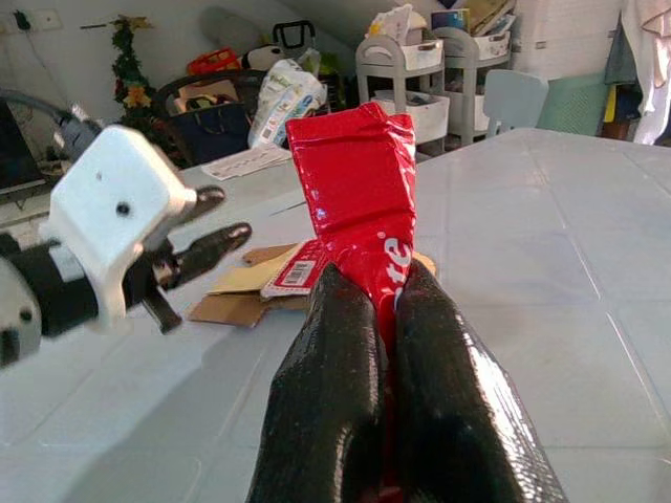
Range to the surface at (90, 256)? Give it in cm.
19.1 cm
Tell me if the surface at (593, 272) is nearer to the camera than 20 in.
yes
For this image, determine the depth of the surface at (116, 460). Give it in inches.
8.6 in
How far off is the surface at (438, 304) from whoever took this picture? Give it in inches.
2.8 in
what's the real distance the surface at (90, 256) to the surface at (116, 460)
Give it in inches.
4.3 in
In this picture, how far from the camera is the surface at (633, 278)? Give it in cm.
30.8 cm
